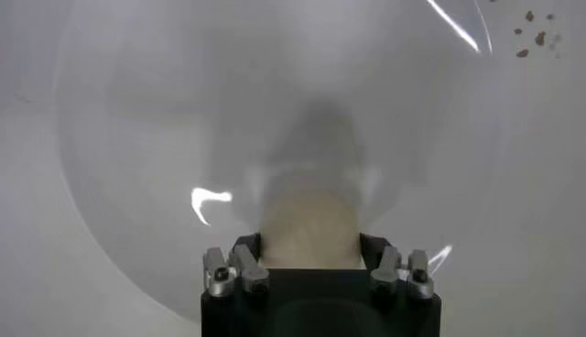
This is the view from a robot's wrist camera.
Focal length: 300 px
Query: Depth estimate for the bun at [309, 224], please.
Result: 0.228 m
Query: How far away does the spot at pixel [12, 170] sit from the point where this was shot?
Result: 0.224 m
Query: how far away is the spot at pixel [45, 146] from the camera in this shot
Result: 0.224 m
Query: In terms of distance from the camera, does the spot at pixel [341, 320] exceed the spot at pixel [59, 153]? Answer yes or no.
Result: no
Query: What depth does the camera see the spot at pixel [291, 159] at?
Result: 0.235 m
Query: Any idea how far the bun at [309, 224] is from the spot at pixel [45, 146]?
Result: 0.205 m
